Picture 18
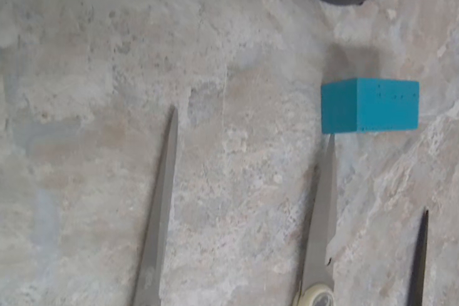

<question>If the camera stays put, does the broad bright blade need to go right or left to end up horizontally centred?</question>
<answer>right</answer>
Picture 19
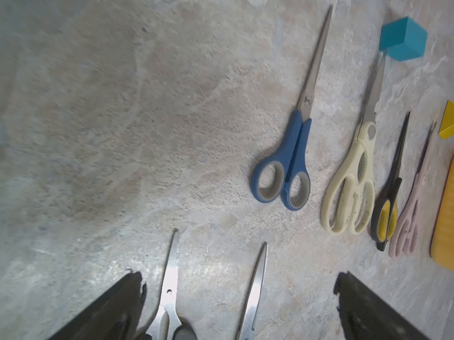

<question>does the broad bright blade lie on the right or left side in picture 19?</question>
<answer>right</answer>
